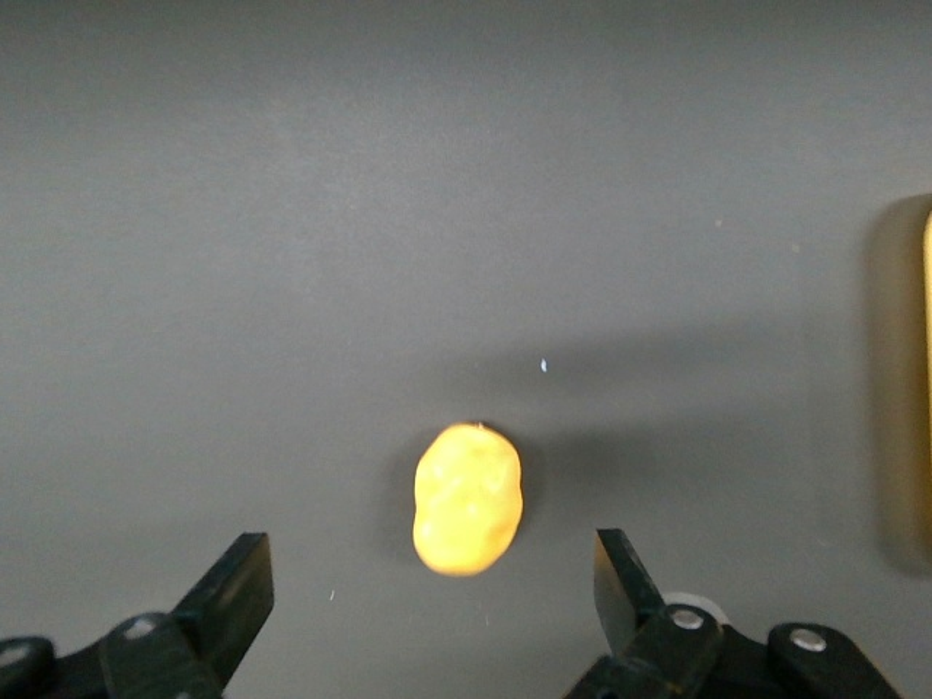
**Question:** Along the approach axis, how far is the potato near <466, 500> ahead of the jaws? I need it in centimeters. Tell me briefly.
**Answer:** 16.7 centimetres along the approach axis.

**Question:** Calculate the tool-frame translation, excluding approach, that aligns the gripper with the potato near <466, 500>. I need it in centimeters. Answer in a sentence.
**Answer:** Shift 0.8 centimetres to the right and 3.8 centimetres down.

